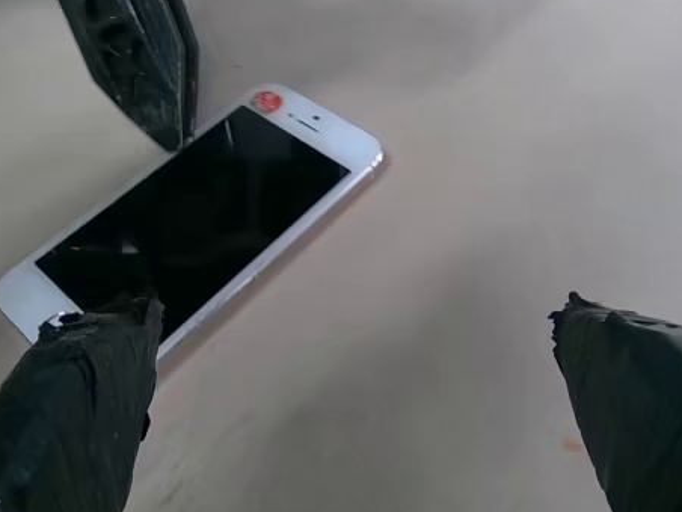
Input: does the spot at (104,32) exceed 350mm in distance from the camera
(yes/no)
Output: No.
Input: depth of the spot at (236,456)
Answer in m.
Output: 0.137m.
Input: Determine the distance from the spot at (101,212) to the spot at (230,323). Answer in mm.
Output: 57mm.
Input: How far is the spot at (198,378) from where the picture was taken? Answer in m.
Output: 0.148m.
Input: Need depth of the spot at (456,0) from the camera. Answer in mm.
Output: 227mm.
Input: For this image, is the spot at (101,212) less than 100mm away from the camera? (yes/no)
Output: No.
